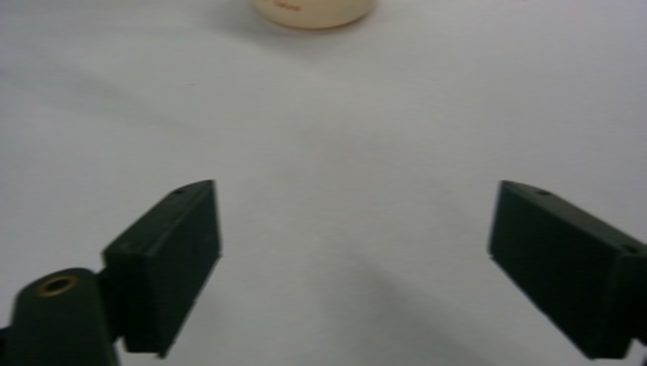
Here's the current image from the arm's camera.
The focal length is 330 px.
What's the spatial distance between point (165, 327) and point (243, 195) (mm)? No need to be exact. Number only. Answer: 98
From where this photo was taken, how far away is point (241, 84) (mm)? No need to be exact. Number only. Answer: 206
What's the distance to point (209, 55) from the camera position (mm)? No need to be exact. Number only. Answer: 222
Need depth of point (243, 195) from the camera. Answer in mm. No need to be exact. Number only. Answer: 162
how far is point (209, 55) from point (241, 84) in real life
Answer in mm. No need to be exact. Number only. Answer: 39
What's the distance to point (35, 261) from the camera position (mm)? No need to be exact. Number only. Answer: 145
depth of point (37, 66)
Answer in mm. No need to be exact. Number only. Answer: 217
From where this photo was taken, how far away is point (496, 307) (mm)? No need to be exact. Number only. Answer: 134
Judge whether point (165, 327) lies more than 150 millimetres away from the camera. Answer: no
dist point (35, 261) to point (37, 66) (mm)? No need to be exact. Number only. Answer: 147
